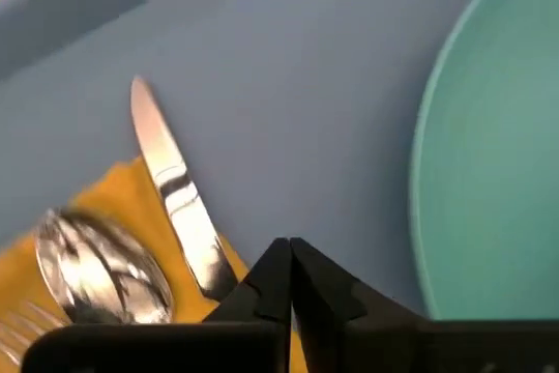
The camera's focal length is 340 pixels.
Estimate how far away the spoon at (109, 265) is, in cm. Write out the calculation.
Physical size ≈ 4.7 cm
Edges: (38, 265), (158, 265)
Size in the image = 158 − 38 = 120 px
Depth = focal length × physical size ÷ size in the image = 340 × 4.7 ÷ 120 = 13.3 cm
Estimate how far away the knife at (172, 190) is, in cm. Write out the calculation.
Physical size ≈ 1.5 cm
Edges: (161, 196), (194, 182)
Size in the image = √((194 − 161)² + (196 − 182)²) = 36 px
Depth = focal length × physical size ÷ size in the image = 340 × 1.5 ÷ 36 = 14.2 cm
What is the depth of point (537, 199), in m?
0.135
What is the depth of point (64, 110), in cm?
14.5
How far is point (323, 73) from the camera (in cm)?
14.4
